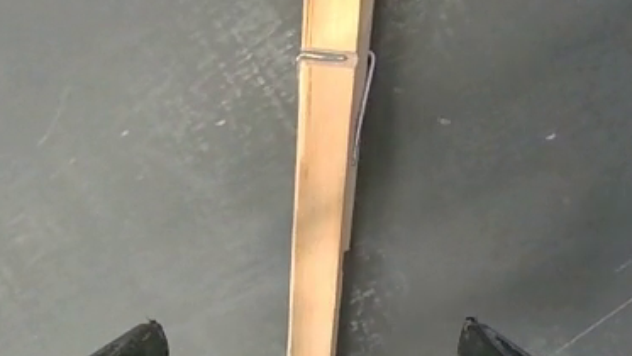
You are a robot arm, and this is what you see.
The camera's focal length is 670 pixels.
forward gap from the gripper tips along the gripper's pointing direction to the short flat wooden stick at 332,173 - 29 mm
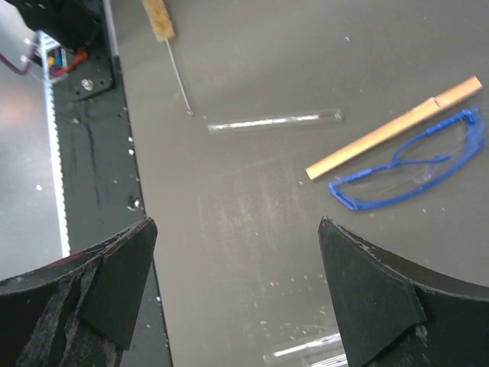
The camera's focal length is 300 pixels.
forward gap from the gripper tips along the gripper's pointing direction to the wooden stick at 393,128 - 149 mm
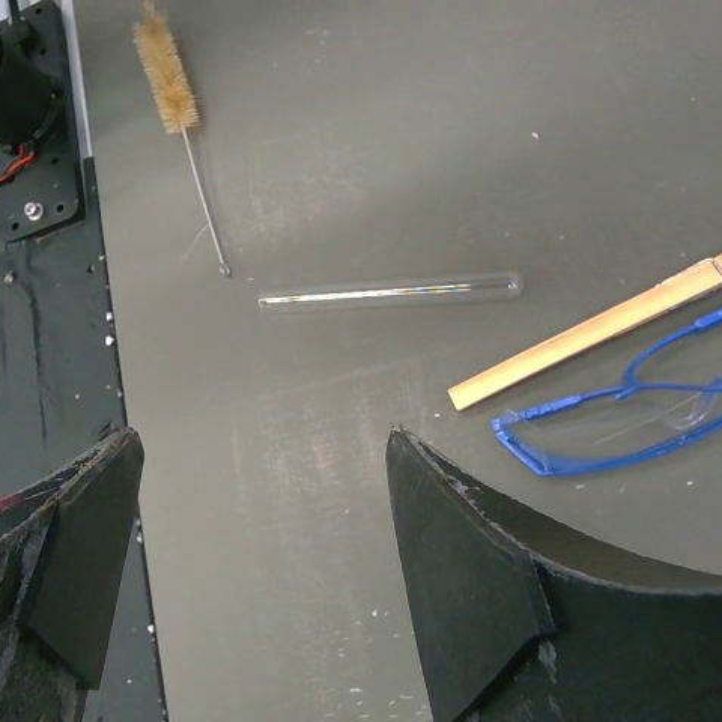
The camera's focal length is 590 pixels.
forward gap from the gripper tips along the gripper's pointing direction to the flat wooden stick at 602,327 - 121 mm
